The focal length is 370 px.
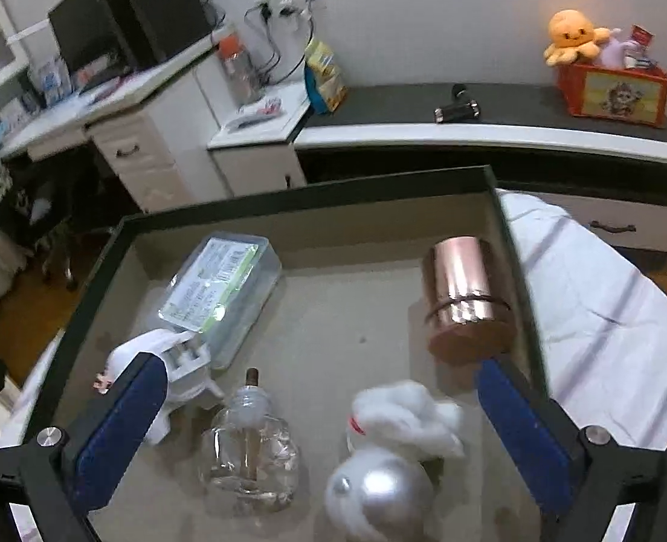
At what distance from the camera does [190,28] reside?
971mm

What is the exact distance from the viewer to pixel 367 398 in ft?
0.48

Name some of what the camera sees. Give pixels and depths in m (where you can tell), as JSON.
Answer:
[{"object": "clear glass bottle", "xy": [251, 461]}, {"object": "white striped cloth", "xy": [617, 334], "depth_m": 0.170}, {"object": "white plug adapter", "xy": [181, 370], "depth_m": 0.171}, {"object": "dark-rimmed tray", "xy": [515, 249], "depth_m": 0.164}, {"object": "copper tin", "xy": [466, 298], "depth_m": 0.168}, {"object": "white-and-silver toy", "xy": [388, 473], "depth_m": 0.126}]

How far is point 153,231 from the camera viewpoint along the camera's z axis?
276 millimetres

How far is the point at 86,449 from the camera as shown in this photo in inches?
2.38

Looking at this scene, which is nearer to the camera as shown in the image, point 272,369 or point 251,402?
point 251,402

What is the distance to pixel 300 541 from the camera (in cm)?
14.8

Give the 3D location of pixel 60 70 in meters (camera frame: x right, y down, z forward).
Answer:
(-1.465, -1.060, 1.385)

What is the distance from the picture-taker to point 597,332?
17.6 cm

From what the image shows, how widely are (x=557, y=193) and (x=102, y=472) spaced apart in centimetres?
103.2

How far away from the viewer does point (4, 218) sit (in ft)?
3.82

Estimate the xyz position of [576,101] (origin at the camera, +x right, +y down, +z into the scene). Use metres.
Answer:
(0.672, -0.450, 0.784)

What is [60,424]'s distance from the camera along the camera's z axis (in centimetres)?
18.5

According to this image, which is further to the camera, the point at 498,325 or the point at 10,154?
the point at 10,154

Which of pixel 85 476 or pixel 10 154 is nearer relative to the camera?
pixel 85 476

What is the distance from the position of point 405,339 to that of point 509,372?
0.385 feet

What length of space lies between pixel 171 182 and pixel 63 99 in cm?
121.4

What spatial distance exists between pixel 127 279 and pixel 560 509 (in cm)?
30.7
